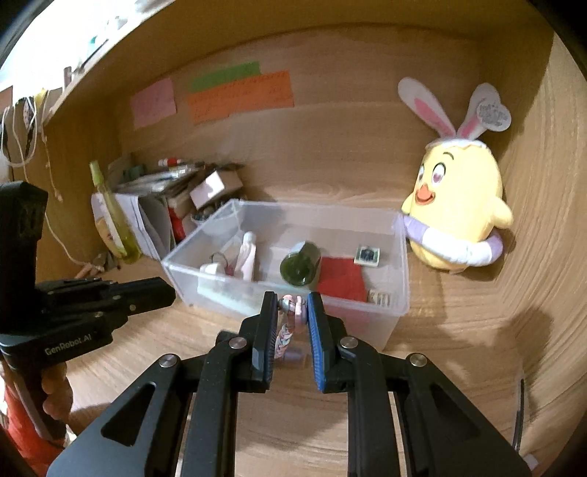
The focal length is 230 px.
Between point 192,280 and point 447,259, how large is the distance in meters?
0.279

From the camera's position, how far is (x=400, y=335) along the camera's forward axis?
20.6 cm

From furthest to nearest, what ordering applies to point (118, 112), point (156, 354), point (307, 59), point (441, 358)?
point (118, 112) → point (307, 59) → point (156, 354) → point (441, 358)

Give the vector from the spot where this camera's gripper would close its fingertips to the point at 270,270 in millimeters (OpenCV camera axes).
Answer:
(-27, 0, 191)

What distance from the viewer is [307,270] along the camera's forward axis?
0.249 m

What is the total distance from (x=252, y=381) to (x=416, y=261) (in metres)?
0.305

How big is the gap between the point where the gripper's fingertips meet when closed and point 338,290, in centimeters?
12.7

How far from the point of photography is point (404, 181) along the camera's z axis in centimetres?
33.6

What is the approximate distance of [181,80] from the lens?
0.319 metres

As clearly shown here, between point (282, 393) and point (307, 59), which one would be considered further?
point (307, 59)

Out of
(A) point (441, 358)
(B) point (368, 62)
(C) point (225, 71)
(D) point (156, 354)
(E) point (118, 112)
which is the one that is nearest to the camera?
(A) point (441, 358)

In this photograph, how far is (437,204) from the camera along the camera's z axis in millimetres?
218

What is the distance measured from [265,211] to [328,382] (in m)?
0.296

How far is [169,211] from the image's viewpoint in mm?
370

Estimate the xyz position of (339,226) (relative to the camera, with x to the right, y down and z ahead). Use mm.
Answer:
(70, -25, 308)

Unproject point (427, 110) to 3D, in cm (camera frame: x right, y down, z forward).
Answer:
(19.6, -18.9, 23.4)

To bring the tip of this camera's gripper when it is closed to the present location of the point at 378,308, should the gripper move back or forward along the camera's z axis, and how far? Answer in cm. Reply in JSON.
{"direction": "forward", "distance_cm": 2.9}

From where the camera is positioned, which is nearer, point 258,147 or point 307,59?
point 307,59

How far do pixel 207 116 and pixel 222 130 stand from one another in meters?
0.044

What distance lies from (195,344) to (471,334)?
12.55 inches

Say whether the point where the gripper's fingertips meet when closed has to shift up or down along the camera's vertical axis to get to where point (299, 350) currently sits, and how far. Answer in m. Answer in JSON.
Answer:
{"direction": "down", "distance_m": 0.063}

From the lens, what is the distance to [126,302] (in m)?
0.118

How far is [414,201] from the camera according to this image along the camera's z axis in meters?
0.268

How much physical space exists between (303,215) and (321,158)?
11.6 centimetres

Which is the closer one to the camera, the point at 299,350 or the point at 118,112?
the point at 299,350

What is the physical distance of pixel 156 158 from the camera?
43.5 centimetres

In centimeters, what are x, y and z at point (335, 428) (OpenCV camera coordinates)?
(3.9, 15.4, 14.0)
